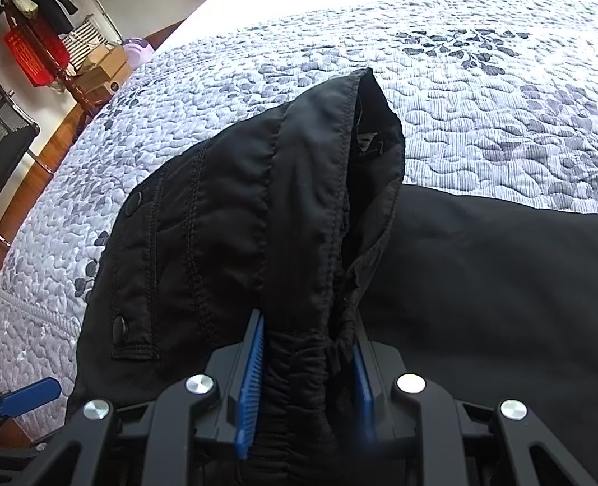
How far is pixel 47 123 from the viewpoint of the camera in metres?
1.706

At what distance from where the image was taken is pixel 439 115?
286 mm

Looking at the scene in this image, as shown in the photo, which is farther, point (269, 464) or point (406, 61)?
point (406, 61)

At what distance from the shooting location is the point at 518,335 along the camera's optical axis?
0.124 meters

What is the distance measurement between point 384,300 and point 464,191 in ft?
0.451

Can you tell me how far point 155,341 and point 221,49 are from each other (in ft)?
1.923

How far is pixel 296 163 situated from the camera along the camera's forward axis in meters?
0.122

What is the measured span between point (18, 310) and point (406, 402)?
0.498 meters

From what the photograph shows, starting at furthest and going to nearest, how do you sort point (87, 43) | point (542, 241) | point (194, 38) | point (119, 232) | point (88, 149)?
point (87, 43), point (194, 38), point (88, 149), point (119, 232), point (542, 241)

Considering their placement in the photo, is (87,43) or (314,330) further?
(87,43)

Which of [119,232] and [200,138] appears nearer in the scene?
[119,232]

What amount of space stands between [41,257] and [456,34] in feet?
2.103

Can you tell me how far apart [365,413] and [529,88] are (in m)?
0.349

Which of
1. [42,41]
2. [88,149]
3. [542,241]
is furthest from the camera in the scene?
[42,41]

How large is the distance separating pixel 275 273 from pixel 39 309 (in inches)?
15.24

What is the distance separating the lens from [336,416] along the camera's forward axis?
4.36 inches

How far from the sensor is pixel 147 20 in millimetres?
1961

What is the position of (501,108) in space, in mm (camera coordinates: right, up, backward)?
(189, 125, -264)

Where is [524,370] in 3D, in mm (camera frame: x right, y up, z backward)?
(96, -55, -116)

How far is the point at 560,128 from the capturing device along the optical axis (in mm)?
230

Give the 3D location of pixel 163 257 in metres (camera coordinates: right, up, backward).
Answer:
(-0.064, -0.007, -0.155)

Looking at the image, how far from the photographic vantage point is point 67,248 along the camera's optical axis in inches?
14.42

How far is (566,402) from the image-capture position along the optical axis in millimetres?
102
